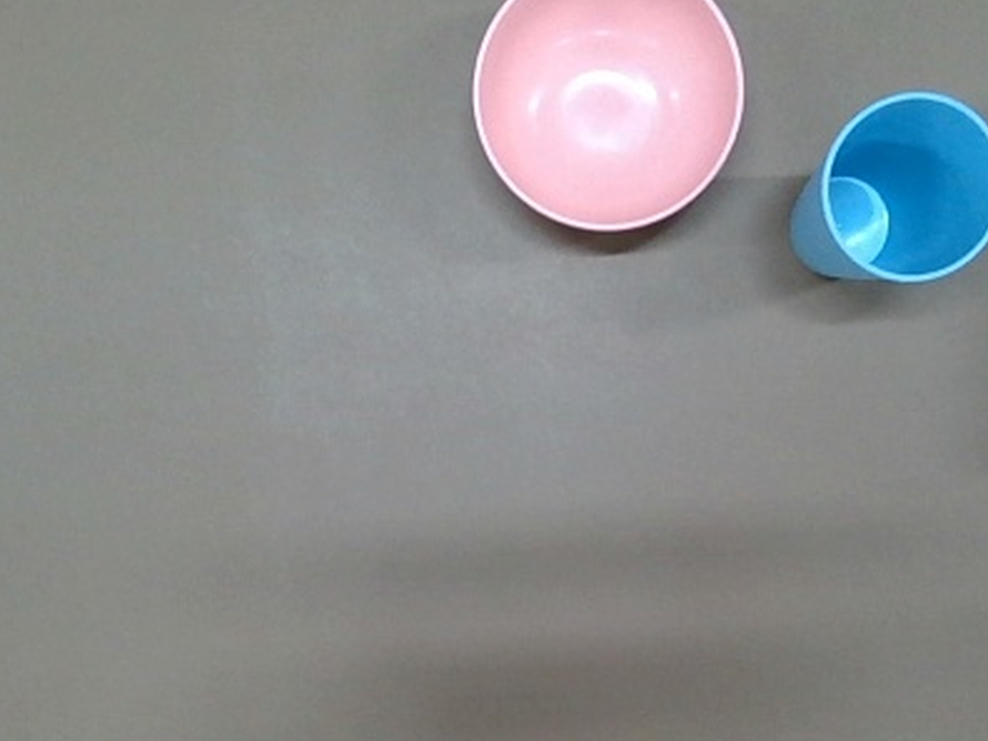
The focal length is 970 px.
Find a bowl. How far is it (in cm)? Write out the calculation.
Location: (610, 86)
Opposite edges: (475, 92), (742, 92)
Size in the image = 742 - 475 = 267 px
Physical size ~ 13.6 cm
Distance = focal length * physical size / size in the image = 970 * 13.6 / 267 = 49.4 cm
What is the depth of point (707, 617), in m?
0.56
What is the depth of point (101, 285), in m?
0.55
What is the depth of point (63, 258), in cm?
55.1
